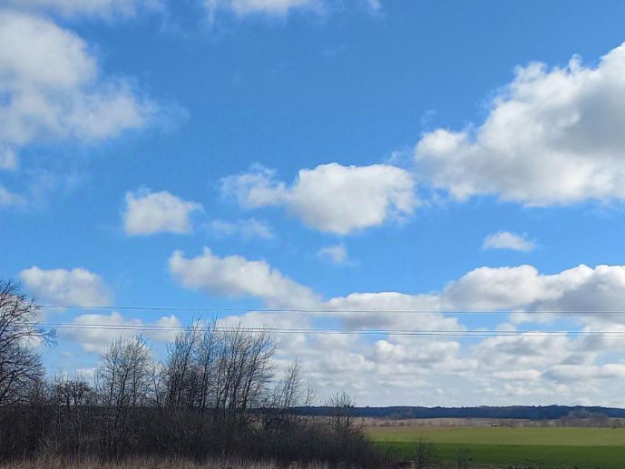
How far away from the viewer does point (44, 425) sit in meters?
49.6

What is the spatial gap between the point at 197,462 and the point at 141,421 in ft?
21.7

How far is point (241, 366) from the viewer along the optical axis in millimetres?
60548

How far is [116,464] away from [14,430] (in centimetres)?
1078

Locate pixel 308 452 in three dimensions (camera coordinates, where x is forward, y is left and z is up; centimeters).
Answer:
(4904, 25, -1247)

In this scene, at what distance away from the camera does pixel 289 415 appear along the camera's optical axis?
57194mm

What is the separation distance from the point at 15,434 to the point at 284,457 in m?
16.2

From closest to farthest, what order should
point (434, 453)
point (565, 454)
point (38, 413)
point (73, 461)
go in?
point (73, 461) < point (38, 413) < point (434, 453) < point (565, 454)

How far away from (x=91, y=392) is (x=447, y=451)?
34.3 m

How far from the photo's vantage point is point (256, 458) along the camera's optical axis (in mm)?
47869

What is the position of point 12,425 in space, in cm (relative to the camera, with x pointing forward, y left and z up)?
(4981, 1813, -1156)

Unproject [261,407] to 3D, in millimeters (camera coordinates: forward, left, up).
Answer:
(57375, 3446, -11686)

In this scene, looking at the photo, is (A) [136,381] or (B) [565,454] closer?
(A) [136,381]

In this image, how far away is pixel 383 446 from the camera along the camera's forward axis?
63475 mm

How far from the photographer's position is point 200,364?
2338 inches

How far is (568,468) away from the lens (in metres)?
61.1

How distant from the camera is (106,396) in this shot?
52484 millimetres

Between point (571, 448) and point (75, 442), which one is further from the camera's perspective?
point (571, 448)

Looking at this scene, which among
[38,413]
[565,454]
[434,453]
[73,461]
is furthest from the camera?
[565,454]

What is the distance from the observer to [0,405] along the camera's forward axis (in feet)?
168

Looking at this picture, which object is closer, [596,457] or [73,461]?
[73,461]

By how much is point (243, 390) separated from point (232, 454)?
11073 millimetres

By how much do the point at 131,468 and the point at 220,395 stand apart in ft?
57.2
